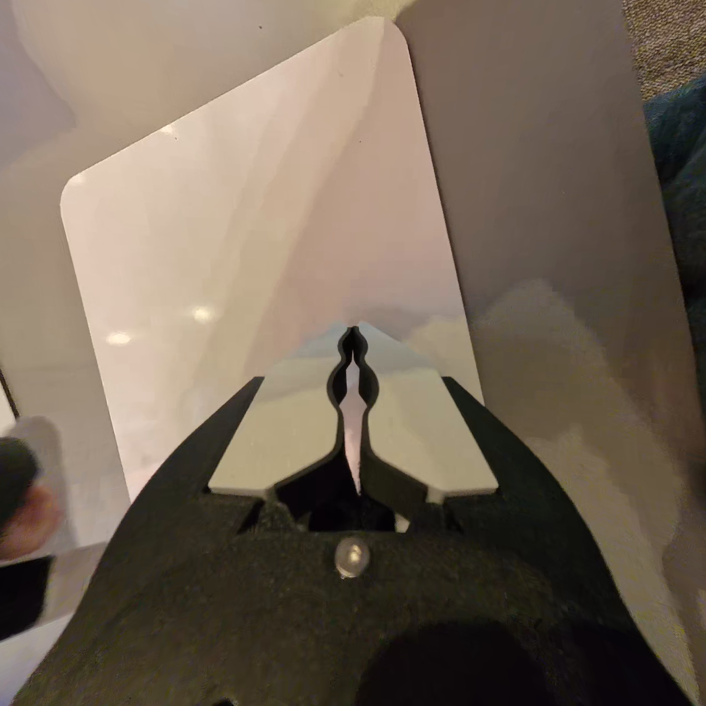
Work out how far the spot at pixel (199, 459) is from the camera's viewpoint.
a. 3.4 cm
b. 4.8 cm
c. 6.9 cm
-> c
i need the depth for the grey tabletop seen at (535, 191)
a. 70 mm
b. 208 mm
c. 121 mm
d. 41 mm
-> c
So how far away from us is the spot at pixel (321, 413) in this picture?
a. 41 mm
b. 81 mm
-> b
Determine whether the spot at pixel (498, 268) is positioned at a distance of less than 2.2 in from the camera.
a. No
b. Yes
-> a
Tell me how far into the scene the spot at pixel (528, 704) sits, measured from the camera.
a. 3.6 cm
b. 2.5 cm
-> a
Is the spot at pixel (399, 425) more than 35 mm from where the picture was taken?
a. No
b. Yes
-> b
